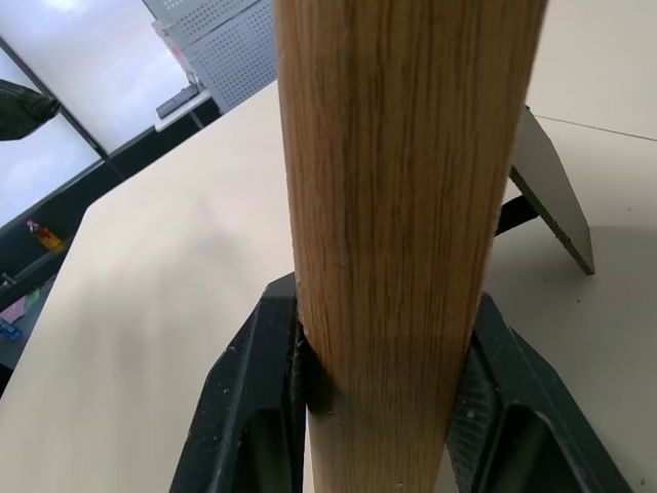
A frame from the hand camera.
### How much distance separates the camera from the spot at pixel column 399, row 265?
5.7cm

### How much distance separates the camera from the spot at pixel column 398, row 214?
5.4cm

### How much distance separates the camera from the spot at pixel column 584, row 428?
5.7cm

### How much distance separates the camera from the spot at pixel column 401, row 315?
6.0cm

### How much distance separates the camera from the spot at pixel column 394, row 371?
6.6cm

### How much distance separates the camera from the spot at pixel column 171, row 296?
32.2cm

